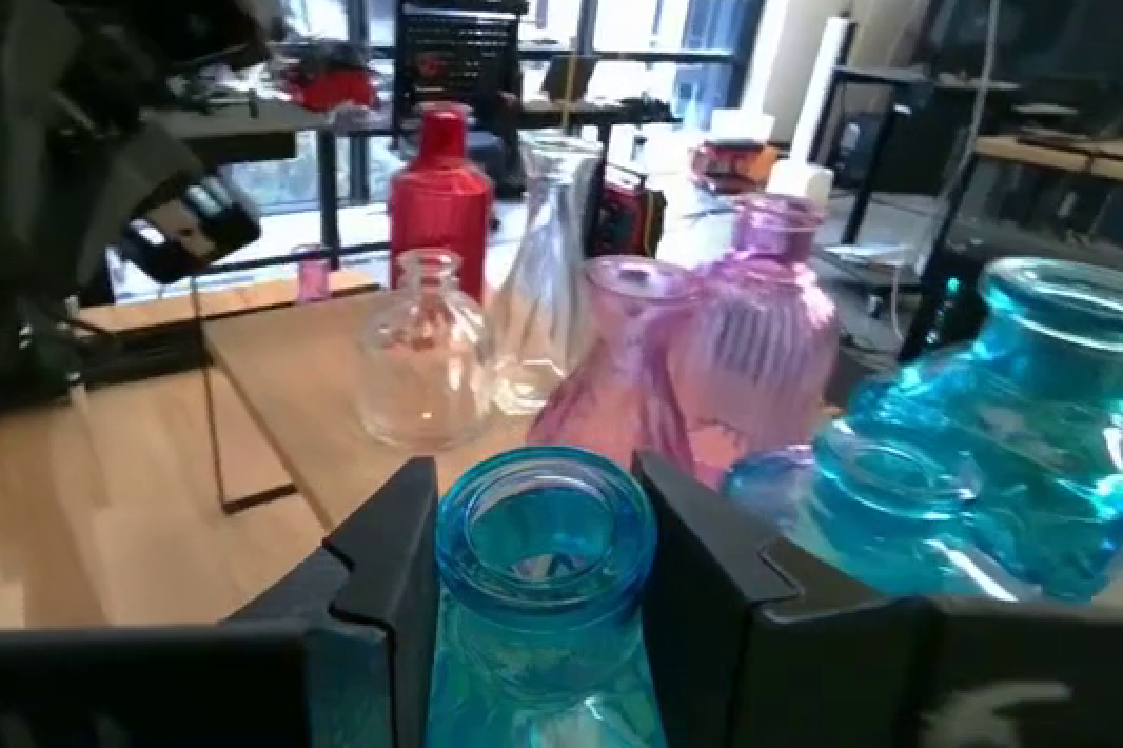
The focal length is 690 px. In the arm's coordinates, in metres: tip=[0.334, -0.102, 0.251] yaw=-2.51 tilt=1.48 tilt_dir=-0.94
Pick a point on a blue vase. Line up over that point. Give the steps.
Blue vase: pixel (546, 527)
Spot straight below the gripper: (532, 486)
Gap right in the picture ~ 0.002 m
Gap up in the picture ~ -0.010 m
Picture right, in the arm's axes = (cos(yaw), sin(yaw)) = (cos(-2.51), sin(-2.51)) = (-0.807, -0.590)
Picture up, in the arm's axes = (-sin(yaw), cos(yaw)) = (0.590, -0.807)
Move = gap right * picture right + gap up * picture up = 0.002 * (-0.807, -0.590) + (-0.010) * (0.590, -0.807) = (-0.008, 0.007) m
Target = tip + move = (0.334, -0.102) + (-0.008, 0.007) = (0.326, -0.095) m
Length of the move = sqrt((-0.008)**2 + 0.007**2) = 0.011 m
Lined up before moving (within 0.02 m)? 0.011 < 0.02, so yes
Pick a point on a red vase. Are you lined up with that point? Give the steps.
Red vase: pixel (439, 186)
Spot straight below the gripper: (532, 486)
Gap right in the picture ~ -0.025 m
Gap up in the picture ~ 0.296 m
Picture right, in the arm's axes = (cos(yaw), sin(yaw)) = (cos(-2.51), sin(-2.51)) = (-0.807, -0.590)
Picture up, in the arm's axes = (-sin(yaw), cos(yaw)) = (0.590, -0.807)
Move = gap right * picture right + gap up * picture up = -0.025 * (-0.807, -0.590) + 0.296 * (0.590, -0.807) = (0.195, -0.224) m
Target = tip + move = (0.334, -0.102) + (0.195, -0.224) = (0.529, -0.326) m
Length of the move = sqrt(0.195**2 + (-0.224)**2) = 0.297 m
Lined up (within 0.02 m)? 0.297 >= 0.02, so no
